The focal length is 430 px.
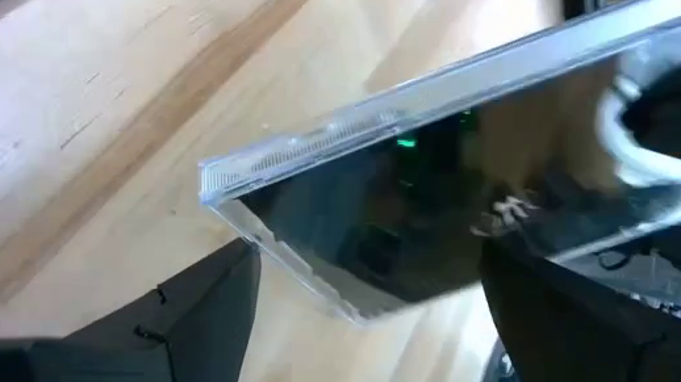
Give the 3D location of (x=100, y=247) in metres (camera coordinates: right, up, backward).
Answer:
(-0.062, -0.015, -0.110)

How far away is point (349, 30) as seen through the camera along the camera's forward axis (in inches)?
7.01

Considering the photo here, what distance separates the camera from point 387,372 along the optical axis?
0.774ft

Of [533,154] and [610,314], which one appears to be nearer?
[610,314]

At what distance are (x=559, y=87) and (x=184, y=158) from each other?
0.10m

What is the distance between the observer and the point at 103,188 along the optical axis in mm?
109

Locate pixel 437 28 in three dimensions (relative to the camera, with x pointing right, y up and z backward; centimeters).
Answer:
(5.4, 9.2, -23.8)

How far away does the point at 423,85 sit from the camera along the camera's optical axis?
88 mm

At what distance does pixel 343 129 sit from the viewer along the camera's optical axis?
0.294 feet

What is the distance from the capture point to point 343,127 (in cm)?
9.0

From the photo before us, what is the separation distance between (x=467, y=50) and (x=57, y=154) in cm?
24.4

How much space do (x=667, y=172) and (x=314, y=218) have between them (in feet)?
0.31

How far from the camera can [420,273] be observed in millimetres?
127

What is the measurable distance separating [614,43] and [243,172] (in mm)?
80

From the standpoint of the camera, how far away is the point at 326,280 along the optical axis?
0.12 meters

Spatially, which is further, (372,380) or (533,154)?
(372,380)

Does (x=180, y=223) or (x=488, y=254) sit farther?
(x=180, y=223)

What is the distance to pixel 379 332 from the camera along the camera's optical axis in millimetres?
225

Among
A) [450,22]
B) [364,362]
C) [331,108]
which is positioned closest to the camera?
[331,108]

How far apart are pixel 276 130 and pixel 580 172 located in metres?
0.10

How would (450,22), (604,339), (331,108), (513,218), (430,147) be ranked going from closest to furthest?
(604,339) → (430,147) → (513,218) → (331,108) → (450,22)

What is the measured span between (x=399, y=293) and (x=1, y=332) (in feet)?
0.34

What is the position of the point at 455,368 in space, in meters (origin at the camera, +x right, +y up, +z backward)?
(0.085, -0.131, -0.315)
